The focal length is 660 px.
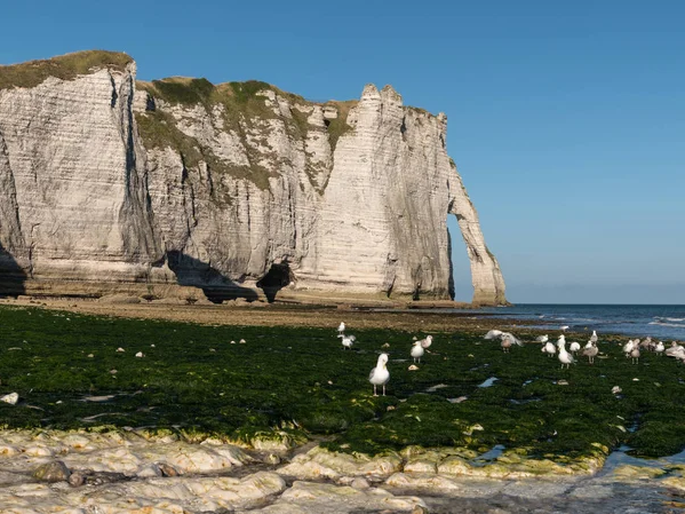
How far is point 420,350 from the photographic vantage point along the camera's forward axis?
75.3ft

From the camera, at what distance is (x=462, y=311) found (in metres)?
77.2

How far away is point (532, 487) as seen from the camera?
8924 mm

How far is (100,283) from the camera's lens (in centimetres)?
5745

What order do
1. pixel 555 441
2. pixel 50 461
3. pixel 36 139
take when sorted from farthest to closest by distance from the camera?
pixel 36 139
pixel 555 441
pixel 50 461

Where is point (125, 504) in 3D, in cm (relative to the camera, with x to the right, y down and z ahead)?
(-235, 267, 717)

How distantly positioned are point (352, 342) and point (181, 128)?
58.3 metres

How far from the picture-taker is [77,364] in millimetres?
17963

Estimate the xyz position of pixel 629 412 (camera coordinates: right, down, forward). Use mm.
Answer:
(6548, 3548, 15131)

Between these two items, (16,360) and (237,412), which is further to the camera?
(16,360)

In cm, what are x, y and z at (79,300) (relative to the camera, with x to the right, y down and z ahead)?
(-2130, 352, 5367)

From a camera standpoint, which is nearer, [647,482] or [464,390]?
[647,482]

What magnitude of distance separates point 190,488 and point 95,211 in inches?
2222

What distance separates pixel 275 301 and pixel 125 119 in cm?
2740

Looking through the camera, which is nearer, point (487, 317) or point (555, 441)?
point (555, 441)

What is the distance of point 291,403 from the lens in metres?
14.3

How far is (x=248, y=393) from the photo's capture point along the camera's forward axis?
14.9 meters

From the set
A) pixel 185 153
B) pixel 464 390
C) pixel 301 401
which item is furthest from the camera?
pixel 185 153

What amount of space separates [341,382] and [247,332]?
1562 centimetres

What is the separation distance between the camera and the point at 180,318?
40054 mm

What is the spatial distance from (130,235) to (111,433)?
175ft

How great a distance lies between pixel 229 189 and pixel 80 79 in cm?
2222

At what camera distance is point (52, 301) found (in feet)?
165
